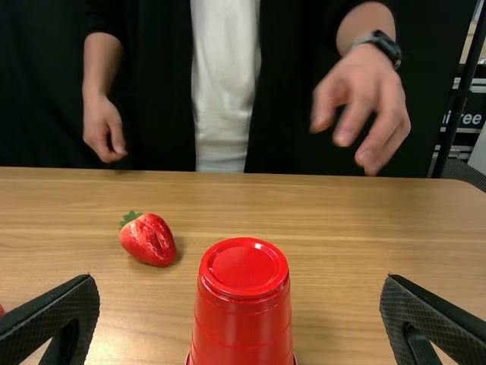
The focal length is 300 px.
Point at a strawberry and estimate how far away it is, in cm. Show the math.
Pixel: (146, 235)
Endpoints: (119, 234), (174, 243)
Size in pixels = √((174 - 119)² + (243 - 234)²) = 56 px
Physical size ≈ 6.9 cm
Distance = focal length × physical size / size in pixels = 300 × 6.9 / 56 = 37.0 cm
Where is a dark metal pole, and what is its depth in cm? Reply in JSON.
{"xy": [446, 148], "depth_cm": 103.5}
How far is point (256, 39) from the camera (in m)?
0.573
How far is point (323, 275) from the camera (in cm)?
36.0
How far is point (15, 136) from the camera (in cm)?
72.4
